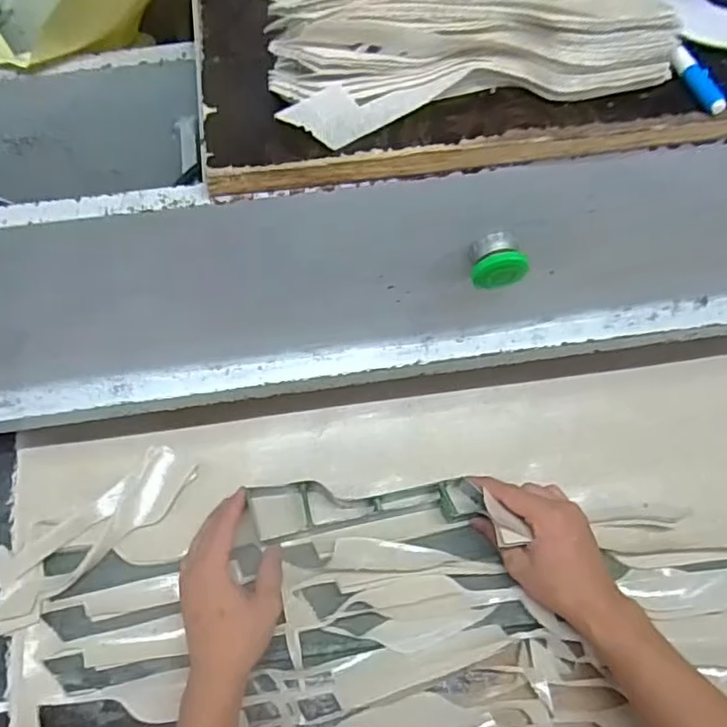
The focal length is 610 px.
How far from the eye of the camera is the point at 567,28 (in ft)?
1.126

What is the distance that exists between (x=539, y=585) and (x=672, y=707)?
122mm

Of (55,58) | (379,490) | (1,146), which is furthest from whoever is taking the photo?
(379,490)

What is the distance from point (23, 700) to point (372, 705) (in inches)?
11.53

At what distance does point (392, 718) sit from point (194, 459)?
0.947 feet

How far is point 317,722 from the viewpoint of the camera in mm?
482

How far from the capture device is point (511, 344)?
541 millimetres

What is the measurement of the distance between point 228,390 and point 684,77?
0.380 metres

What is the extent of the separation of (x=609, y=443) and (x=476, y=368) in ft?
0.557

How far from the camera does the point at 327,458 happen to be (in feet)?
1.928

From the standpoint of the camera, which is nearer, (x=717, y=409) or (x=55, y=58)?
(x=55, y=58)

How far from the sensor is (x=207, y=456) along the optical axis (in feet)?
1.912

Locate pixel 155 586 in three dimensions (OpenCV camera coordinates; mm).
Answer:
(-187, 200, 531)

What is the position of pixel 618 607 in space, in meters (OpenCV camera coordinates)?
(0.201, 0.194, 0.486)

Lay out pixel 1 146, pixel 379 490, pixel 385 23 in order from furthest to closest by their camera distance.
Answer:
pixel 379 490 → pixel 1 146 → pixel 385 23

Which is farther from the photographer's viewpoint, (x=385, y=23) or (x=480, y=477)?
(x=480, y=477)

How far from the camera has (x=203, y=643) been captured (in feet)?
1.495

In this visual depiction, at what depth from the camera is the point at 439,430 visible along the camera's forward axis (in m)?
0.606

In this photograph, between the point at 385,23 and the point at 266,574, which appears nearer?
the point at 385,23

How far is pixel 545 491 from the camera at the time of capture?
56.0 cm

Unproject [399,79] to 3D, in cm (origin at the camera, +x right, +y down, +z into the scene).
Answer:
(1.9, -15.6, 35.1)

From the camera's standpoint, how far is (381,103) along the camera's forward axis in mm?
348

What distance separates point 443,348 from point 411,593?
0.701 feet
